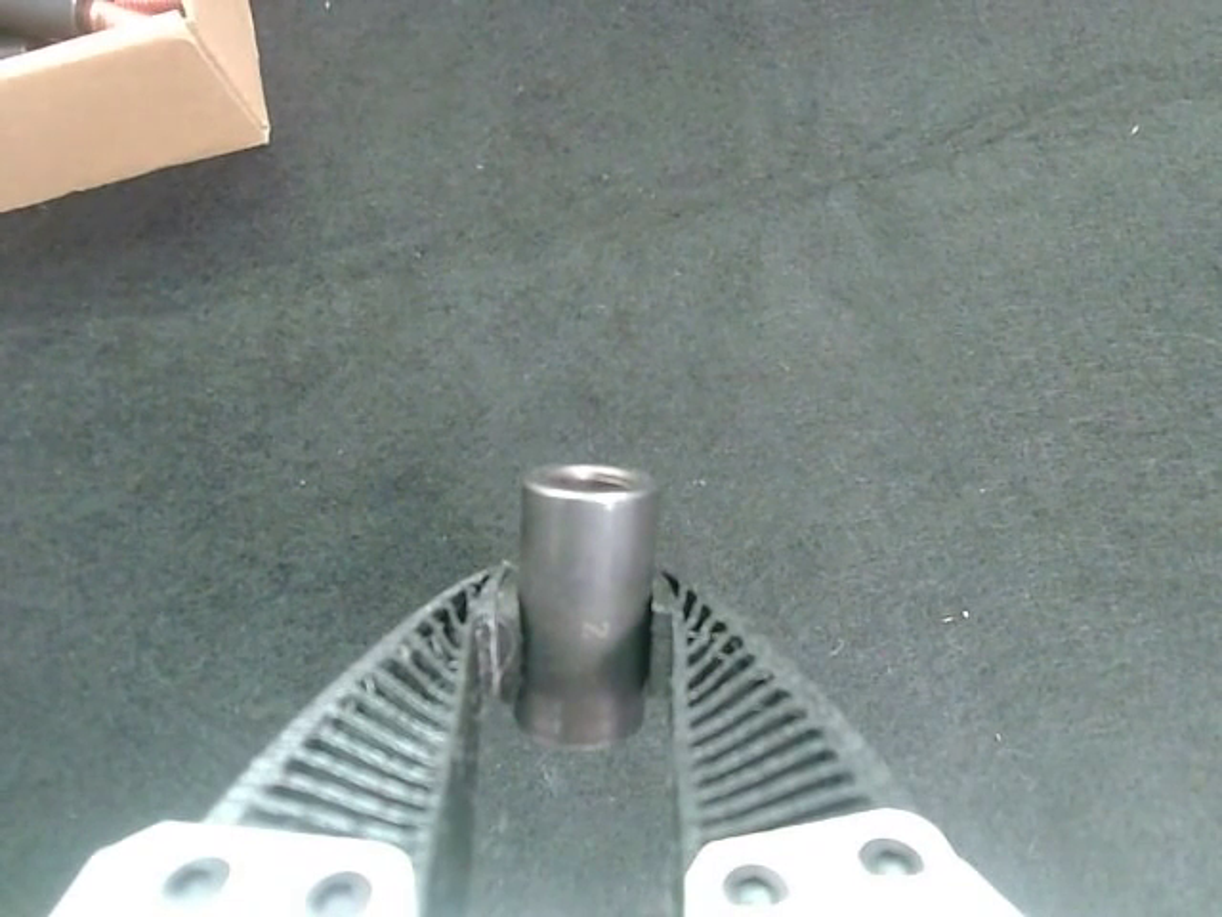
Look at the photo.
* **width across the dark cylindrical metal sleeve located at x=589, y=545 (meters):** 0.018
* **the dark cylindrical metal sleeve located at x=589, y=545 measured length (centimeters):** 3.9
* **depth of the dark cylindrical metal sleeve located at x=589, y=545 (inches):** 4.5
